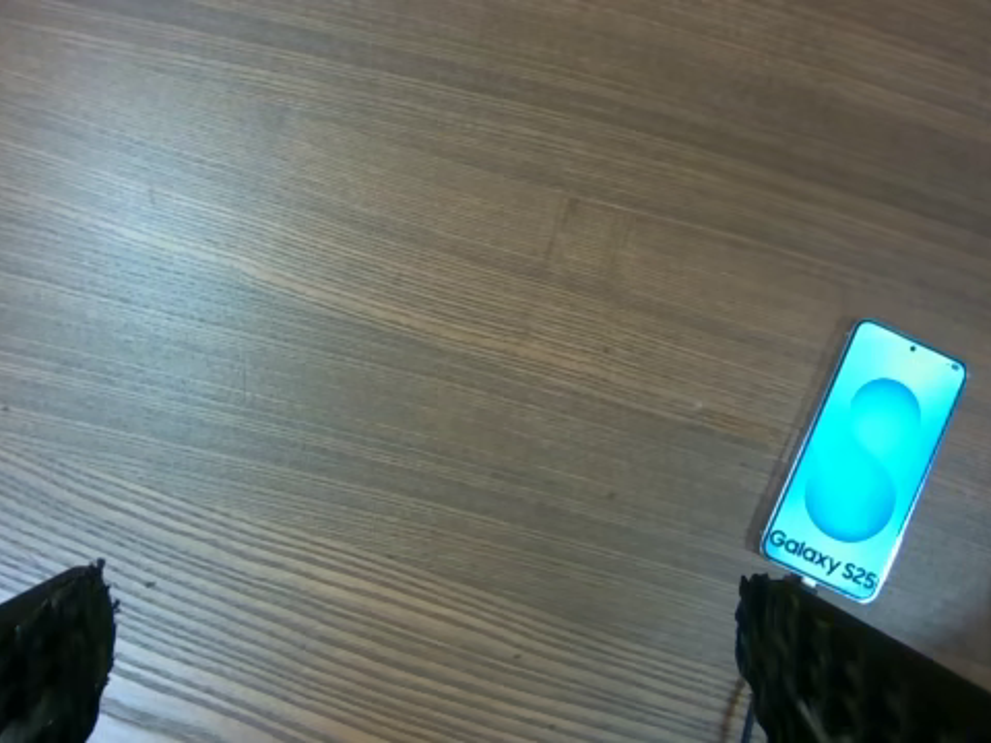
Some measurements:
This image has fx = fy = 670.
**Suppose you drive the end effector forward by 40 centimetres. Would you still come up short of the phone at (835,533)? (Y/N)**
N

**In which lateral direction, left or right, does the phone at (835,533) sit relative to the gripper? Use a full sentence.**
To line up with the phone at (835,533), the gripper must shift right.

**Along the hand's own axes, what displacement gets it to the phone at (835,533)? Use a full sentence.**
Move the gripper 22.1 centimetres right, 17.1 centimetres down and 22.3 centimetres forward.

